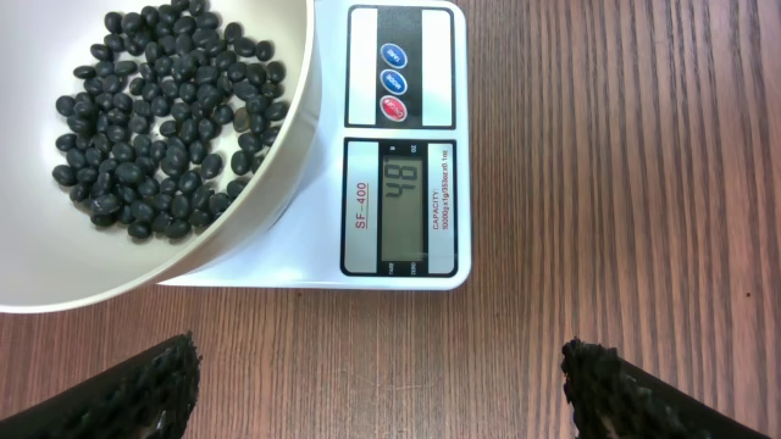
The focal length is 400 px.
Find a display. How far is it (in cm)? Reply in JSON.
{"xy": [403, 168], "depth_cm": 19.6}
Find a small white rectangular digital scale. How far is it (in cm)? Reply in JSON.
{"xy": [370, 232], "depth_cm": 19.1}
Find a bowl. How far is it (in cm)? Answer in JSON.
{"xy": [71, 264], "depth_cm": 15.9}
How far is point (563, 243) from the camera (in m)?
0.203
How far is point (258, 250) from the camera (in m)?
0.192
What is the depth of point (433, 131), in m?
0.199
